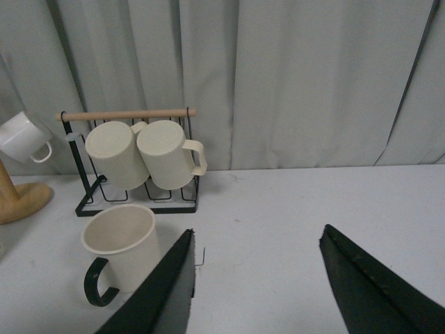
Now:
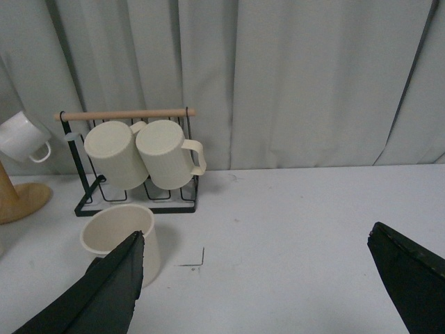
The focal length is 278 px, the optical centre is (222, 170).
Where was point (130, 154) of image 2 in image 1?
[131, 154]
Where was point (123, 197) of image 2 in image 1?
[124, 198]
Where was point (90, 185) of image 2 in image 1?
[90, 185]
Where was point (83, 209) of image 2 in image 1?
[83, 209]
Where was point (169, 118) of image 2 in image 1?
[170, 118]
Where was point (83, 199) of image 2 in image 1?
[83, 199]
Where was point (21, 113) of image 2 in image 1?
[22, 113]
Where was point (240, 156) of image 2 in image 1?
[240, 157]
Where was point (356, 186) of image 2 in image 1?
[356, 186]
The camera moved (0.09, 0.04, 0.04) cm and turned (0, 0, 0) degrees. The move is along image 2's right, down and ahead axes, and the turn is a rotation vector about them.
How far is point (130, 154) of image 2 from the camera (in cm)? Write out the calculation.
In image 1: (131, 154)
Lens distortion: small
Without the rotation = (131, 154) rotated by (0, 0, 0) degrees = (131, 154)
Parallax in x = 131 - 130 = 1 px, too small to triangulate
Depth by eye ≈ 43.1 cm
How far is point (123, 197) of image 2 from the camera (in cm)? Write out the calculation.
In image 1: (124, 198)
Lens distortion: small
Without the rotation = (124, 198) rotated by (0, 0, 0) degrees = (124, 198)
Parallax in x = 124 - 123 = 1 px, too small to triangulate
Depth by eye ≈ 55.0 cm
